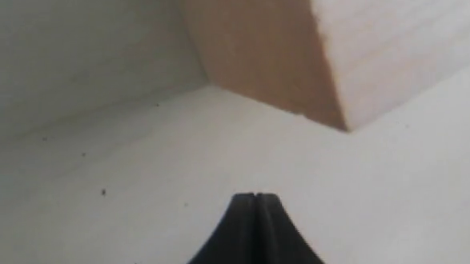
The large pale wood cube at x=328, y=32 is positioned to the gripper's right.
